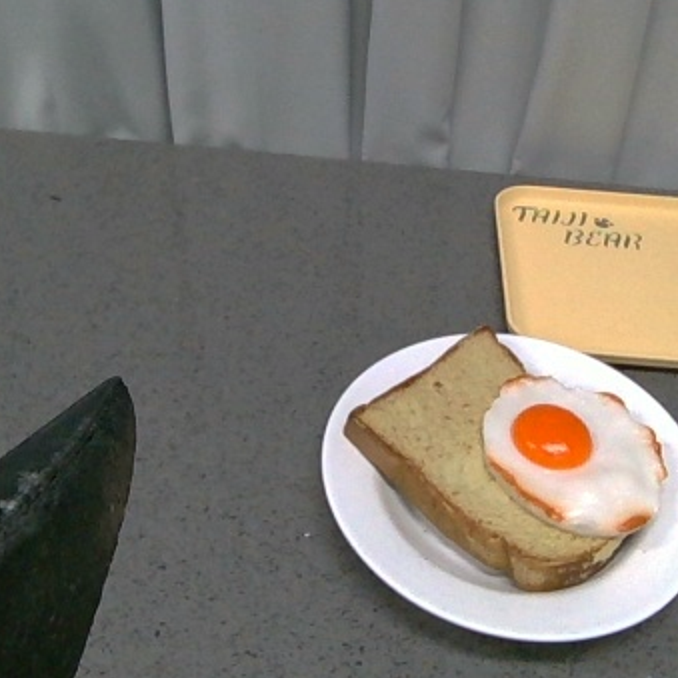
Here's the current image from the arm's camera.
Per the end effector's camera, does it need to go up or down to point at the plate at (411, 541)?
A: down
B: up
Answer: A
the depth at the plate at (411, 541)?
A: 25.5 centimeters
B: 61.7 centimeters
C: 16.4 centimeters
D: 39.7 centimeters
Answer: D
